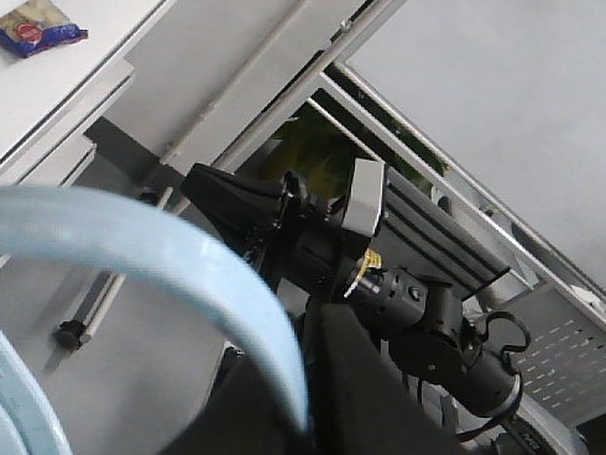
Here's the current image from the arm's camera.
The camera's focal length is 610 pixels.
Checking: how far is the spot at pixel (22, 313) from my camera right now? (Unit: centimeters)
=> I'd say 121.4 centimeters.
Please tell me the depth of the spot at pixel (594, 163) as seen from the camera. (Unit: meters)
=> It's about 1.100 meters away.
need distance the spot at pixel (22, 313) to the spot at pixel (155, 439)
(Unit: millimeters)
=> I get 361 millimeters.
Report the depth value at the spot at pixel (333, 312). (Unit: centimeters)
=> Roughly 11.4 centimeters.
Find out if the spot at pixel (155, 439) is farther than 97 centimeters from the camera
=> yes
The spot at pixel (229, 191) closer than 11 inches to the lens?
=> no
